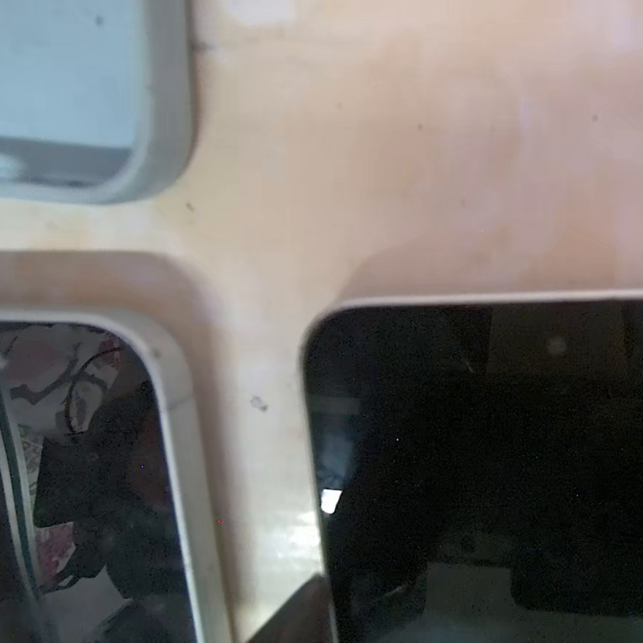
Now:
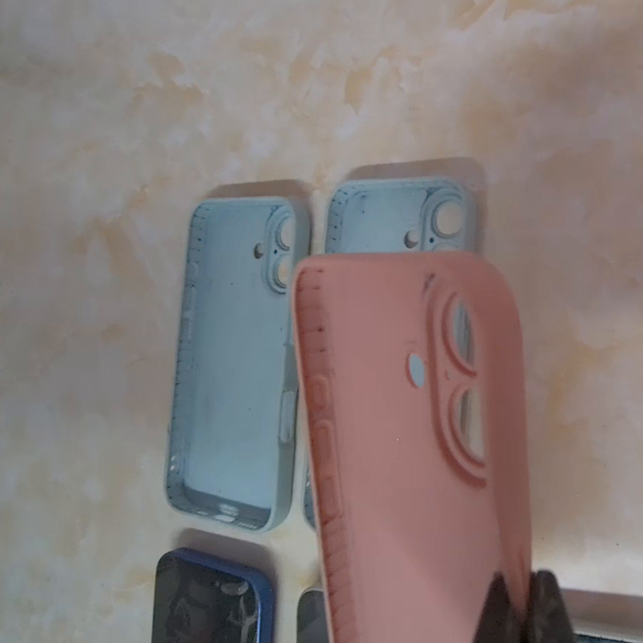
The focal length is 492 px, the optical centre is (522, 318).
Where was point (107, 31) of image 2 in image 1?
out of view
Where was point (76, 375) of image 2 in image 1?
out of view
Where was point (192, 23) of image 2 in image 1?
out of view
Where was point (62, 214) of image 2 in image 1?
out of view
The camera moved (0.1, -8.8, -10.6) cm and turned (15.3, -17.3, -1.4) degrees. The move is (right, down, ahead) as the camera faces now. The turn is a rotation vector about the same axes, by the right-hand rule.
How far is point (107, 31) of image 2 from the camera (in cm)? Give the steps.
Match in image 1: out of view, so can't triangulate
Depth ≈ 30.1 cm
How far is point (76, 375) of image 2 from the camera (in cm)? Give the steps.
Match in image 1: out of view, so can't triangulate
Depth ≈ 29.3 cm
